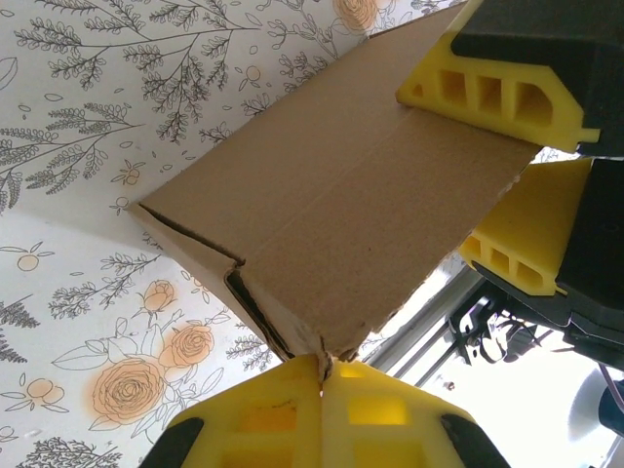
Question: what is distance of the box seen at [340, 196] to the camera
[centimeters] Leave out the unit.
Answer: 10.4

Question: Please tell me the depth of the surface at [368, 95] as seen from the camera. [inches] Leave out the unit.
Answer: 6.2

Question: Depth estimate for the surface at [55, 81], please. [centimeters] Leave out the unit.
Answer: 18.1

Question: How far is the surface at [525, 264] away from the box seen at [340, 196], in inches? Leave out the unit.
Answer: 2.9

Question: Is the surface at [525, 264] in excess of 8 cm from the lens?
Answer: yes

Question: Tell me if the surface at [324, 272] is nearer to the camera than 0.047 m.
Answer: no

